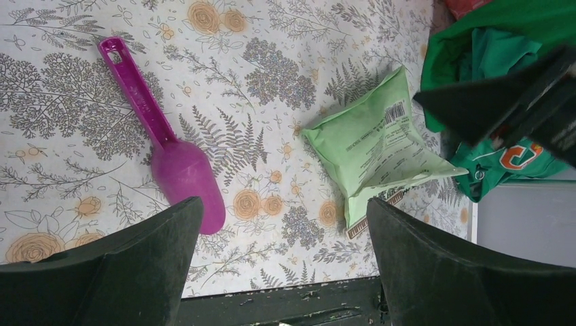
Is 16 centimeters of forward travel enough to carry the fingertips beyond the point where they line up with the light green bag @ [377, 157]?
A. No
B. Yes
A
For the scoop handle @ [125, 70], the stationary target, which direction must the light green bag @ [377, 157] be moved horizontally in the image?
A. right
B. left
B
Moving the scoop handle @ [125, 70] so it sits at the light green bag @ [377, 157]: farther from the camera, or closer to the camera?
A. closer
B. farther
B
Which sideways direction, as seen in the image, moves the gripper toward the purple scoop @ [183, 174]?
A. right
B. left
B
vertically in the picture, does the scoop handle @ [125, 70] go down or up to reach the light green bag @ [377, 157]?
A. up
B. down
B
